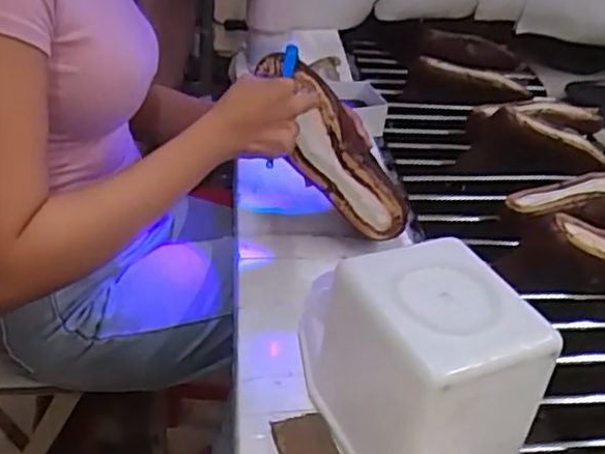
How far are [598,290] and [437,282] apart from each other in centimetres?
44.1

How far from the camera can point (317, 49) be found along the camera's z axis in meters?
1.354

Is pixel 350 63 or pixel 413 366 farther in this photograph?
pixel 350 63

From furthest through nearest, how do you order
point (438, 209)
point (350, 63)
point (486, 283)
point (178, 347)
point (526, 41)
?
point (526, 41)
point (350, 63)
point (438, 209)
point (178, 347)
point (486, 283)

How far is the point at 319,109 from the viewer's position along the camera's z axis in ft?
2.500

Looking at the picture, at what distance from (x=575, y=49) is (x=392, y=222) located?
36.54 inches

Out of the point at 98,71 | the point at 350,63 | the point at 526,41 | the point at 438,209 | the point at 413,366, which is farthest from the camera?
the point at 526,41

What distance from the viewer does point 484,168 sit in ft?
3.728

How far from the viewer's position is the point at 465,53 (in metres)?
1.528

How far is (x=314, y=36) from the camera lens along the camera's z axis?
137.5 centimetres

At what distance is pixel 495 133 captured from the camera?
1.099 m

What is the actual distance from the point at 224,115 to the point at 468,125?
70.7 centimetres

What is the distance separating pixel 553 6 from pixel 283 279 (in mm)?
981

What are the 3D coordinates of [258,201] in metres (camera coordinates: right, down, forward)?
(-0.062, -0.036, 0.944)

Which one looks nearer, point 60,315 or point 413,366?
point 413,366

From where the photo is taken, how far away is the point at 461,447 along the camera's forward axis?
53.3 cm

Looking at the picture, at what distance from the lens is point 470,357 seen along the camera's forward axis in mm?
488

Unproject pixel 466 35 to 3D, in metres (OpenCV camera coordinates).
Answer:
(0.365, -0.424, 1.497)

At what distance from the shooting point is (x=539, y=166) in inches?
43.55

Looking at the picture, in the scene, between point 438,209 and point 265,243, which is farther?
point 438,209

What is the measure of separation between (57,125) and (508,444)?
52.2 cm

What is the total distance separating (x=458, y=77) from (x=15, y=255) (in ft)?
3.308

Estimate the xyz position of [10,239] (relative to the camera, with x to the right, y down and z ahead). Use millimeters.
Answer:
(-237, 11, 548)
